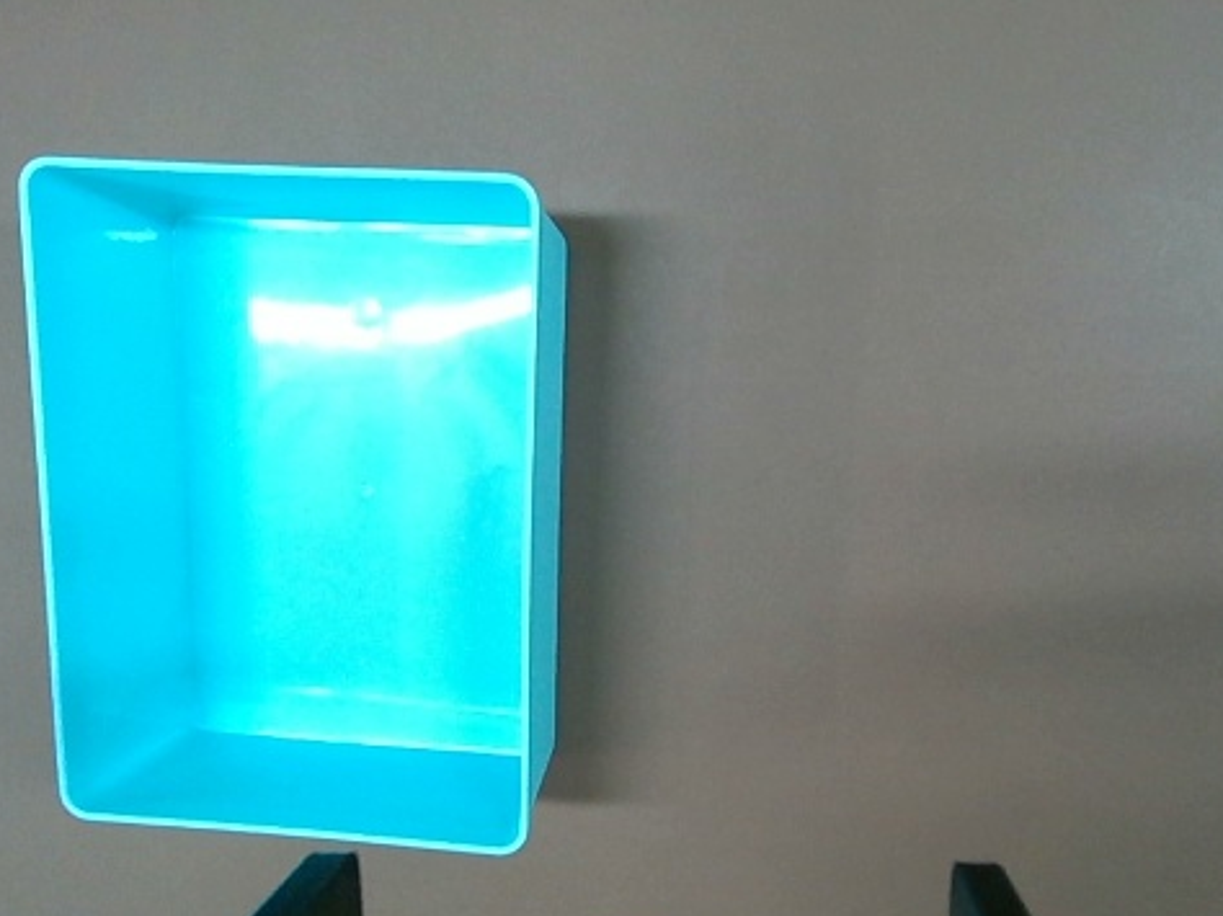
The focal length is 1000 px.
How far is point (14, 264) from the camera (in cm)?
56.1
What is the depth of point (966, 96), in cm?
52.0
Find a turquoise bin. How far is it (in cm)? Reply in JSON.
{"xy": [295, 367], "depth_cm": 56.0}
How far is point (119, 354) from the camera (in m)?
0.52
